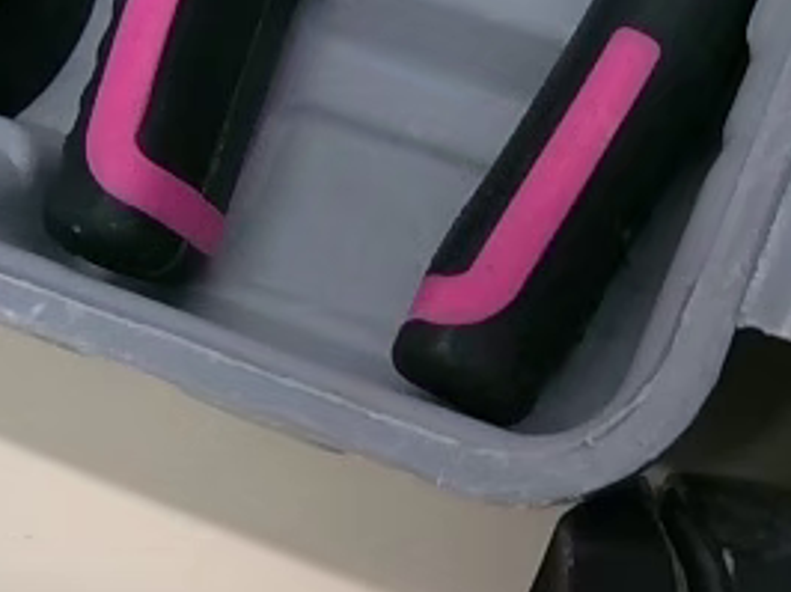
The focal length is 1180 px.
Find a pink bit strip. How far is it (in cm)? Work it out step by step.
Location: (468, 298)
Edges: (444, 325), (657, 46)
Span in pixels = sqrt((657 - 444)^2 + (325 - 46)^2) = 351 px
True span ≈ 2.7 cm
Distance from the camera = focal length * true span / span in pixels = 1180 * 2.7 / 351 = 9.1 cm
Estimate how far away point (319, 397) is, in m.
0.086
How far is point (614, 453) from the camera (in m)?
0.082
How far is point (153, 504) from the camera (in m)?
0.104
